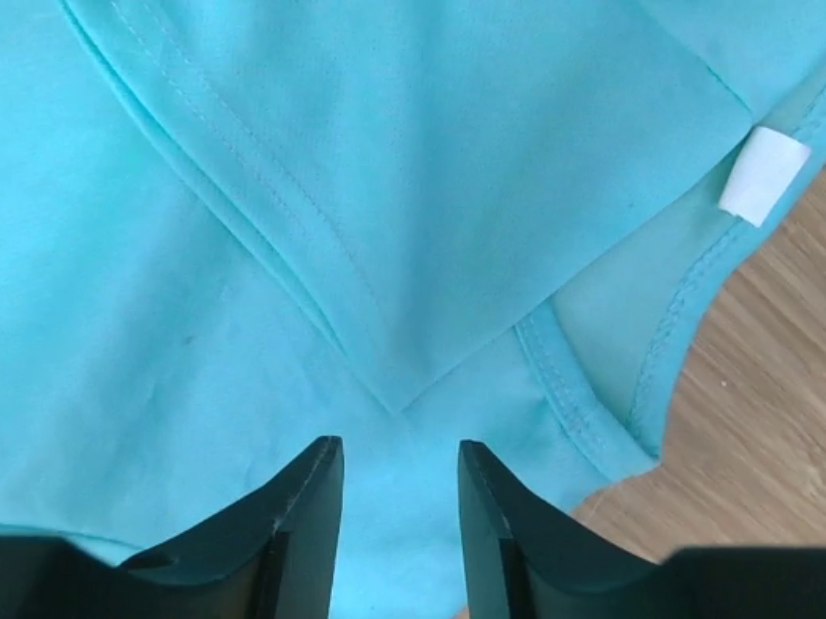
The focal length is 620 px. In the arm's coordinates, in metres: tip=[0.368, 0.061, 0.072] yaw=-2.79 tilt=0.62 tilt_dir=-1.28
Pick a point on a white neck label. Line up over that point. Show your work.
White neck label: at (762, 176)
Going straight down, the gripper lands at: (392, 388)
Offset right in the image ≈ 0.109 m
Offset up in the image ≈ 0.069 m
Image right, in the arm's axes = (cos(yaw), sin(yaw)) = (cos(-2.79), sin(-2.79)) = (-0.939, -0.344)
Image up, in the arm's axes = (-sin(yaw), cos(yaw)) = (0.344, -0.939)
Move = offset right · image right + offset up · image up = 0.109 · (-0.939, -0.344) + 0.069 · (0.344, -0.939) = (-0.079, -0.102) m
New position = tip + move = (0.368, 0.061) + (-0.079, -0.102) = (0.289, -0.041) m
Distance to move = √((-0.079)² + (-0.102)²) = 0.129 m
Lined up before the move (within 0.02 m)? 0.129 ≥ 0.02, so no
